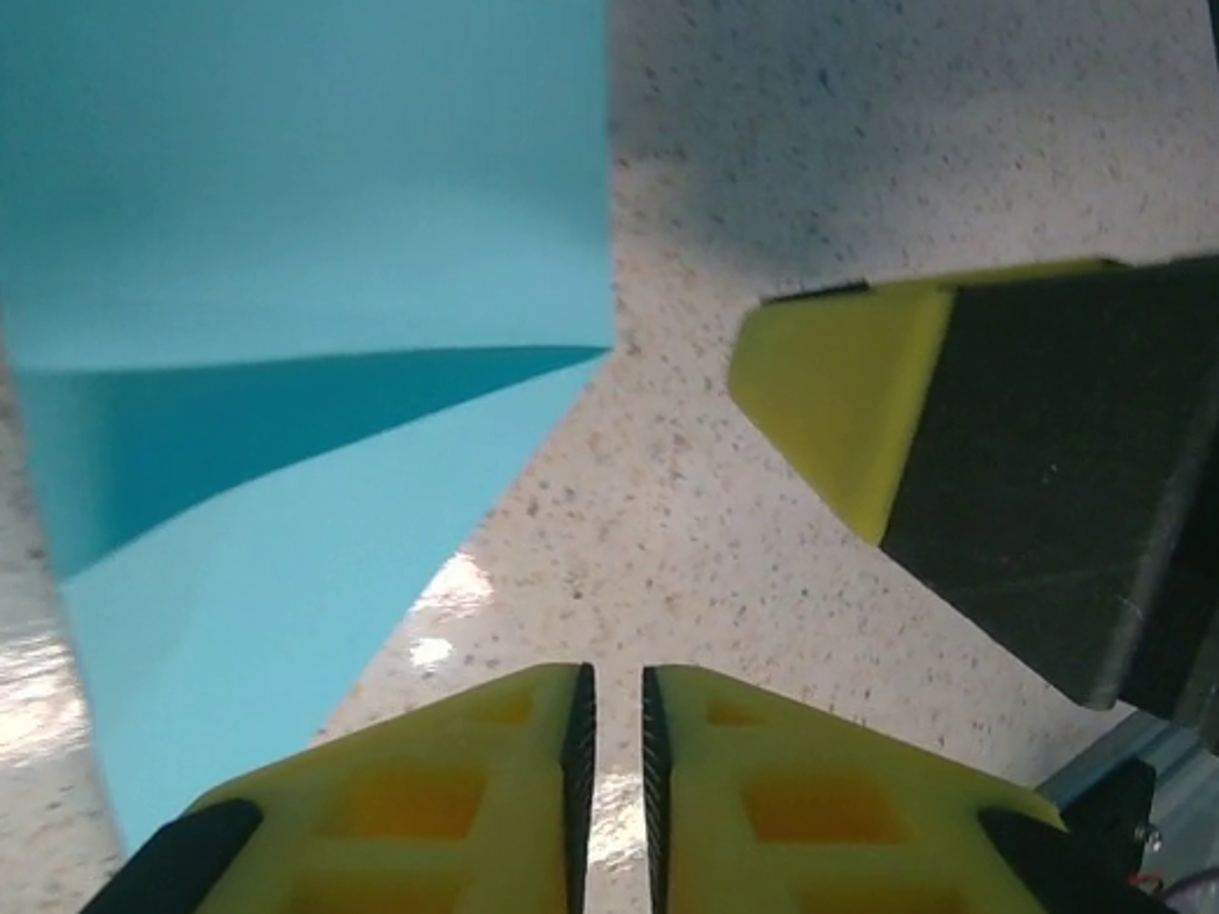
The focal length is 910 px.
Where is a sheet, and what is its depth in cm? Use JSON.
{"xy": [257, 143], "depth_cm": 15.4}
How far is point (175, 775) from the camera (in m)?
0.167
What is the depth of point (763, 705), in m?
0.078
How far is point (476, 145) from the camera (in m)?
0.178
